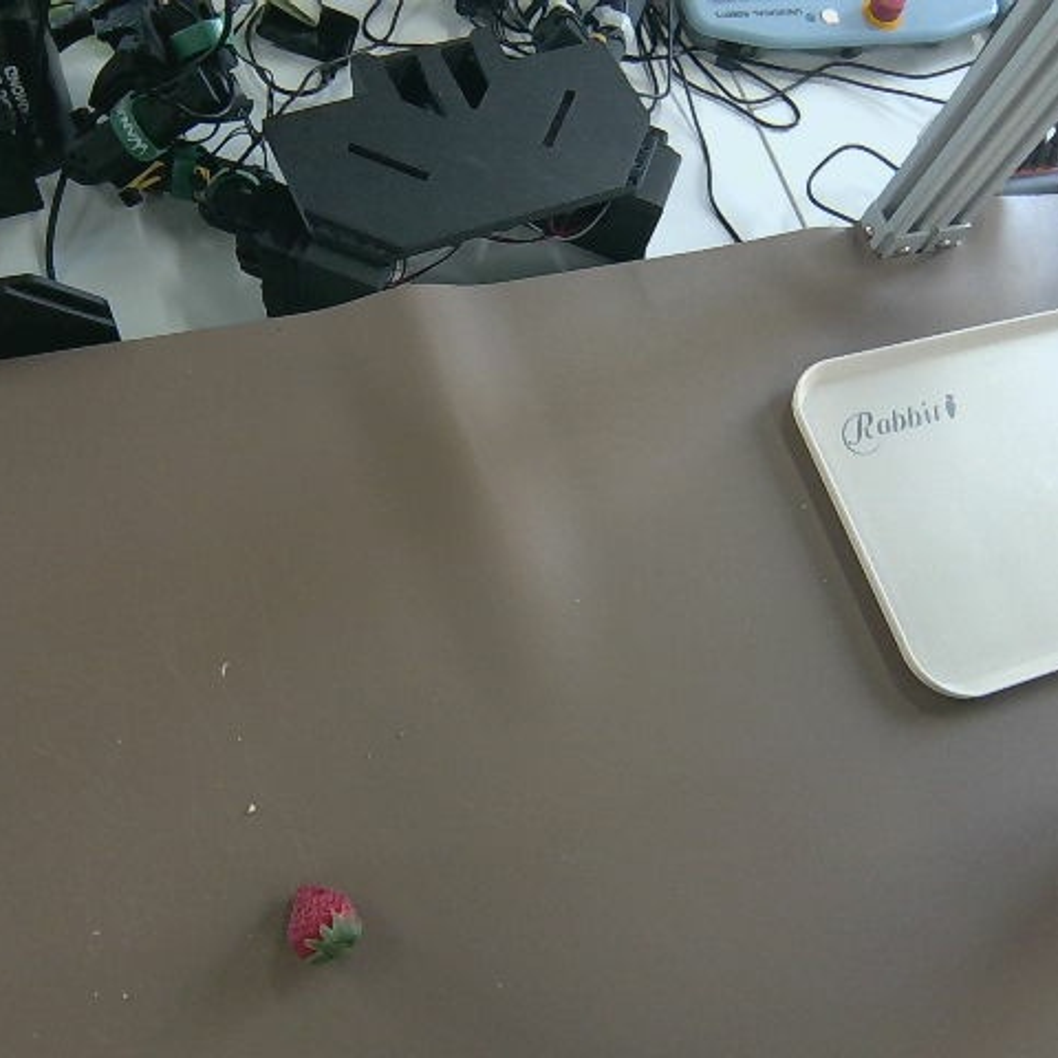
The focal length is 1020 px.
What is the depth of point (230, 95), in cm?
67.2
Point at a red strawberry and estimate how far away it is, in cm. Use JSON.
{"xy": [325, 926], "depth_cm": 45.8}
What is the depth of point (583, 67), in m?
0.692
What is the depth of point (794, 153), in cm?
86.0
